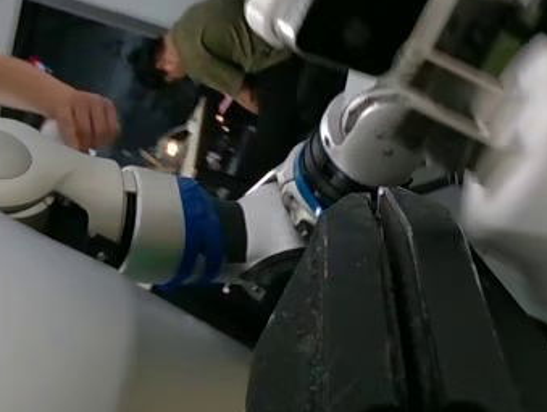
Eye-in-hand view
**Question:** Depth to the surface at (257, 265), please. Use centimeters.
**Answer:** ~40.6cm.

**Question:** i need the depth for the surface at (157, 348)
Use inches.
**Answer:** ~9.6in.

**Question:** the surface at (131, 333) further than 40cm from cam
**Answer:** No.

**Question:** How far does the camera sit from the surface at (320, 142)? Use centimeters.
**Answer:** ~34.9cm.

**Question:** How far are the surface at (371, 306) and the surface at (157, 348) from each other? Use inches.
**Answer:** ~7.4in.

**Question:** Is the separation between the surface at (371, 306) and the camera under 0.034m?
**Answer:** No.

